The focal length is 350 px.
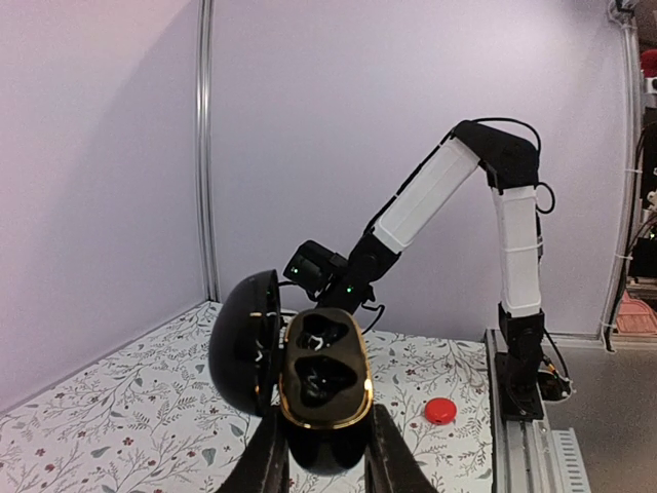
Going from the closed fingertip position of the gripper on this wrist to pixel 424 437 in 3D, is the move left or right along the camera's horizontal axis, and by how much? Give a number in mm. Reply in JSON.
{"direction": "right", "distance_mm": 137}

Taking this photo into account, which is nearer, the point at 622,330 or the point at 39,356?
the point at 39,356

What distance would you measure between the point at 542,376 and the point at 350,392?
0.606 metres

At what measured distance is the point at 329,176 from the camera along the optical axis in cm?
78.1

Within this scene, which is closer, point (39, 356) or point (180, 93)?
point (39, 356)

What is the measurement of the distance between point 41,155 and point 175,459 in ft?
1.763

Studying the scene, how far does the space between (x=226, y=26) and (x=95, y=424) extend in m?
0.939

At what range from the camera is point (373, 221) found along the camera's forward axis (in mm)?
505

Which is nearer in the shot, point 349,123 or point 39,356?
point 39,356

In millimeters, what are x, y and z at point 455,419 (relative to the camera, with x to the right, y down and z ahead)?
(193, 264, 450)

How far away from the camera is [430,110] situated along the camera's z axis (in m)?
0.670

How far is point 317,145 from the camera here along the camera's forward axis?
77.5 centimetres

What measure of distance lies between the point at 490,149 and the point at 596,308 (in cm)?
52.5

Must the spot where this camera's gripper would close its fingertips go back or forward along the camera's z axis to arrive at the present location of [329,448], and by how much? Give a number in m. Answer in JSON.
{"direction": "back", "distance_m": 0.020}

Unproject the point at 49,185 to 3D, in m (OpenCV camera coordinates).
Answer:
(-0.493, -0.101, 0.487)

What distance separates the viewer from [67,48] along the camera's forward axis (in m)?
0.460

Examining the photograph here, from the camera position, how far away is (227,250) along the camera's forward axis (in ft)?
3.042

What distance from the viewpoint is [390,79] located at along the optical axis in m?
0.685

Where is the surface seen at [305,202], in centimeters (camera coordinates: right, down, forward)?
(-4.7, -9.1, 81.6)

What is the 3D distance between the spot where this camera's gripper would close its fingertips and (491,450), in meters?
0.427

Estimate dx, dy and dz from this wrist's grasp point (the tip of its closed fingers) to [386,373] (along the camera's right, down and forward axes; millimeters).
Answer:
(108, 181, 492)

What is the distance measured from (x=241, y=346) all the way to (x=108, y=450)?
0.471 metres

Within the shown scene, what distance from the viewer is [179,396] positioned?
502 millimetres

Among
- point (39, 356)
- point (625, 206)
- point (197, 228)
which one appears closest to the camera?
point (39, 356)

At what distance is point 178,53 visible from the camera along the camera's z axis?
2.428 ft

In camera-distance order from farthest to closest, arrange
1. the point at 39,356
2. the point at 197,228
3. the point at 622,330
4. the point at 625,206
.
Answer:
the point at 197,228 > the point at 622,330 > the point at 625,206 > the point at 39,356

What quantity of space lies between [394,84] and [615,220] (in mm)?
563
